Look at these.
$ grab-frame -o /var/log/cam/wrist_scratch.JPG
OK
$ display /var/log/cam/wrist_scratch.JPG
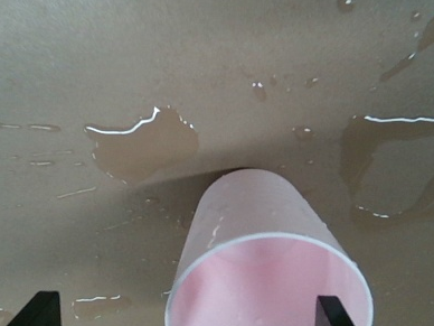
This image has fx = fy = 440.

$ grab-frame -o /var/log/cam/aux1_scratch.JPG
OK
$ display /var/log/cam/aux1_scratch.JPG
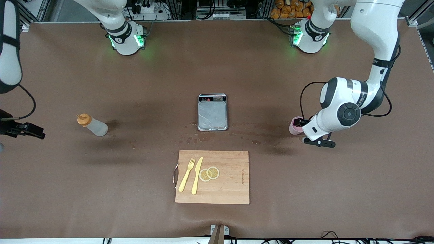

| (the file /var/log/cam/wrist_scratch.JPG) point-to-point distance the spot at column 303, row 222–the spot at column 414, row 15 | 11.4 cm |
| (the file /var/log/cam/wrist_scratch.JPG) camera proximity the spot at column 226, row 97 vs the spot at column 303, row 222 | The spot at column 303, row 222 |
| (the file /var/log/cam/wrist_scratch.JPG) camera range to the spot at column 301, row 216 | 17.2 cm |
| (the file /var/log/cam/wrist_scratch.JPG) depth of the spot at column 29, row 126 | 21.8 cm |
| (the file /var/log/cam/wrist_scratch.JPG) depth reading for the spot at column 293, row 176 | 23.1 cm |
